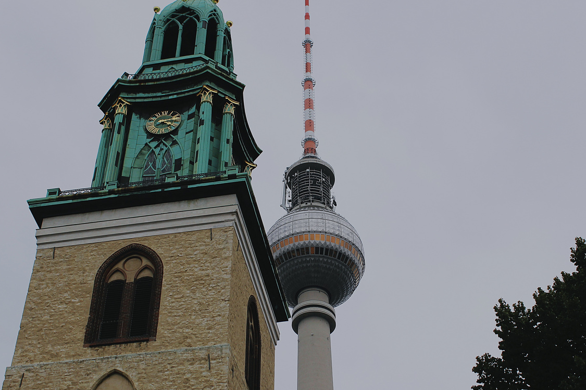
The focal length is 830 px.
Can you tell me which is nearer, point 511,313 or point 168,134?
point 511,313

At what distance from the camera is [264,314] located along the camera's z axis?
96.6ft

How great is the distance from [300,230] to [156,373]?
51273 millimetres

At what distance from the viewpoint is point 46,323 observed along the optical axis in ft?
79.7

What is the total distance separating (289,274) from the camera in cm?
7280

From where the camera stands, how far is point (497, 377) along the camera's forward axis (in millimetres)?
20037

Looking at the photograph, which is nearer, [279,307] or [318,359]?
[279,307]

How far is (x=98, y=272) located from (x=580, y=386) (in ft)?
47.6

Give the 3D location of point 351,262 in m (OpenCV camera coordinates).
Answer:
(5.22, 6.08, 73.79)

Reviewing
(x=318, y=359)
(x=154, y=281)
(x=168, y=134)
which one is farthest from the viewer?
(x=318, y=359)

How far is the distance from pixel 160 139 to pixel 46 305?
783 centimetres

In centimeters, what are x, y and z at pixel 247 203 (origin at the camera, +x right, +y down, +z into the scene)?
(-147, 28, 2688)

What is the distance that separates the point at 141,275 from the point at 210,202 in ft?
10.5

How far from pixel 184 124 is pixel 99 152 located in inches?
125

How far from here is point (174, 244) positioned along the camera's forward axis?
25.6 meters

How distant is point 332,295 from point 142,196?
48773 millimetres

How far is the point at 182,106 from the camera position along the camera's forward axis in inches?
1215

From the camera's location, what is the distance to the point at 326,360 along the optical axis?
67672 mm

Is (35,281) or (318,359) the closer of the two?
(35,281)

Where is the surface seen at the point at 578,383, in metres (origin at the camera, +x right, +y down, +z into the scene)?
(6.12, 4.05, 17.56)

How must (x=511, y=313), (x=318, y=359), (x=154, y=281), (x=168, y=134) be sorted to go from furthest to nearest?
(x=318, y=359) → (x=168, y=134) → (x=154, y=281) → (x=511, y=313)

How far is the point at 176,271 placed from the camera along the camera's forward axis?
24.9 meters

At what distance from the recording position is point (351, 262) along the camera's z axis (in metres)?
73.8
